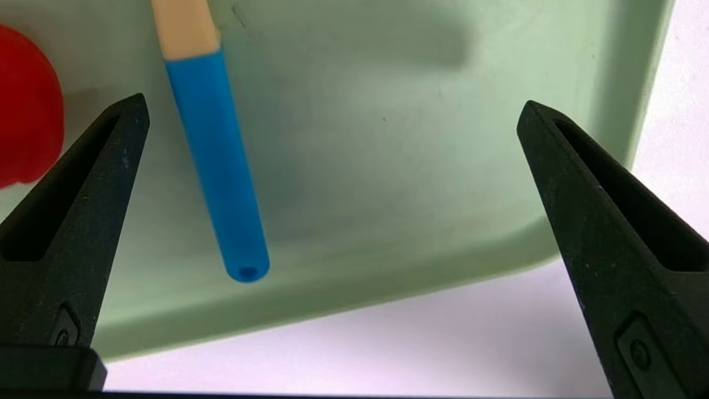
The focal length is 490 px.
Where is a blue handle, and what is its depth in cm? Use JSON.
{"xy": [198, 74], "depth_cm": 11.7}
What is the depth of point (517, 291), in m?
0.206
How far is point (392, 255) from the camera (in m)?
0.182
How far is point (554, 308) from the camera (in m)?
0.217
